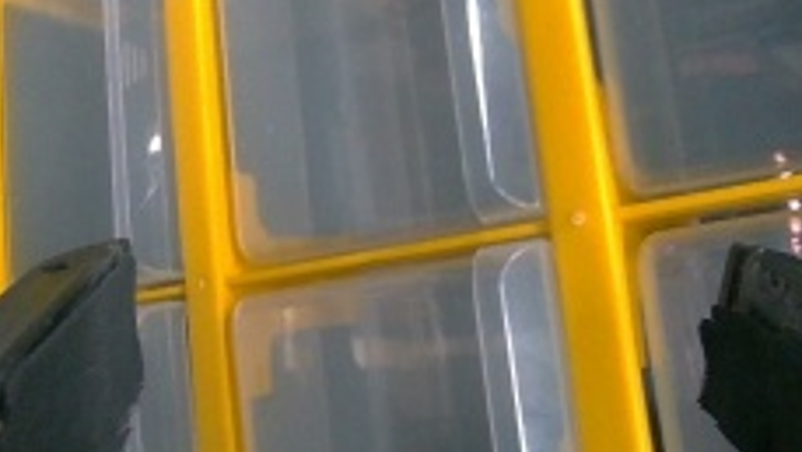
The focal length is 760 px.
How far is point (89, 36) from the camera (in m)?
0.230
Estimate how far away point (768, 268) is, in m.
0.083
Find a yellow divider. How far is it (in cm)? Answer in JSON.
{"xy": [576, 261], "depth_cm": 14.5}
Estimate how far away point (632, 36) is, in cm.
15.0
